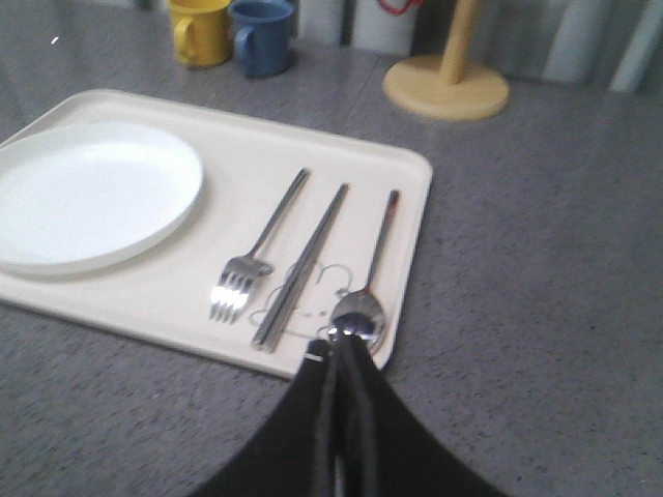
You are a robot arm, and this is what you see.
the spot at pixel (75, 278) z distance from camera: 14.2 in
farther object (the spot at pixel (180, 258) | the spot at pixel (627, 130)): the spot at pixel (627, 130)
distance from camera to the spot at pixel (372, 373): 3.7 in
